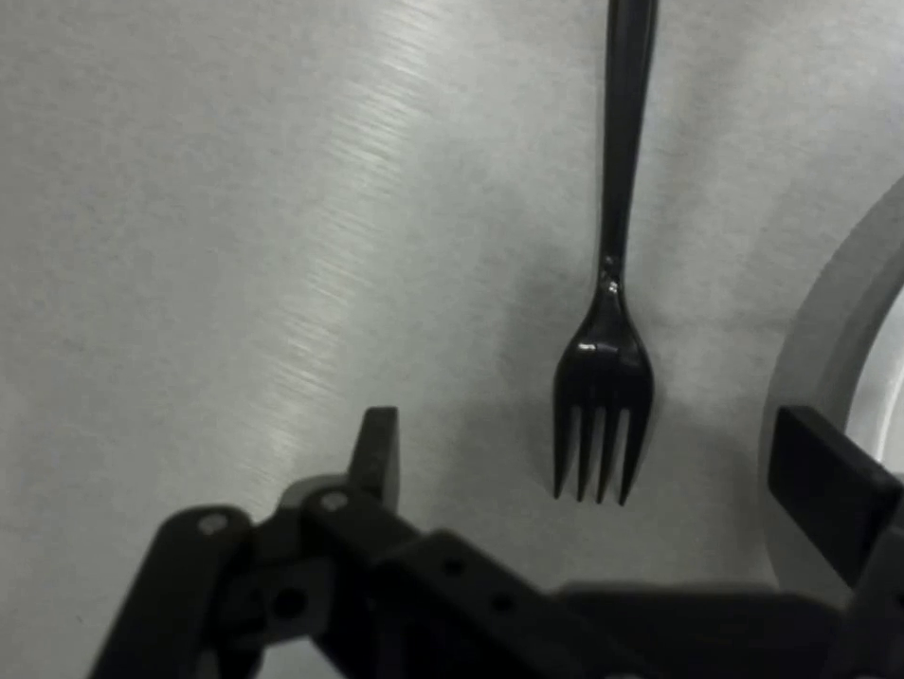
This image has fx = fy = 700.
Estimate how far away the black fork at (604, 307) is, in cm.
20.2
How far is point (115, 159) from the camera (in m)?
0.217
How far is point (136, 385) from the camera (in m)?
0.238
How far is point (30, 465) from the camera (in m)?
0.255
